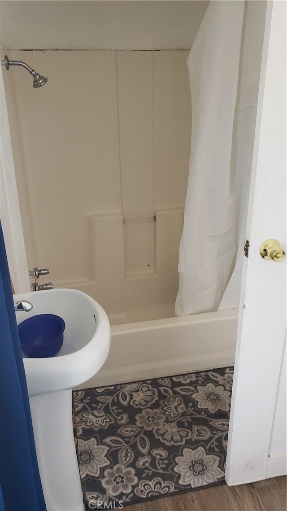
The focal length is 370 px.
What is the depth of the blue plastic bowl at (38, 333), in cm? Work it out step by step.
Edges: (17, 328), (65, 328)
Physical span ≈ 14.8 cm
Span in pixels = 65 − 17 = 48 px
Distance from the camera = focal length × physical span ÷ span in pixels = 370 × 14.8 ÷ 48 = 114.1 cm
